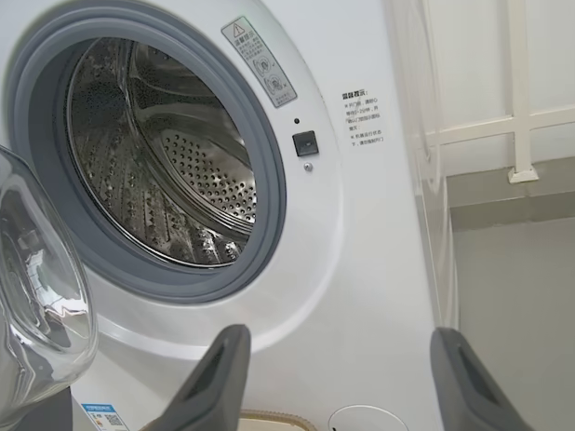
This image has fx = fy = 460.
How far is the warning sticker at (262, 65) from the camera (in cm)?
37.5
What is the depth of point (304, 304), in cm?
52.2
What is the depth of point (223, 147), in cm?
76.8
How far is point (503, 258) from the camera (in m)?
1.011
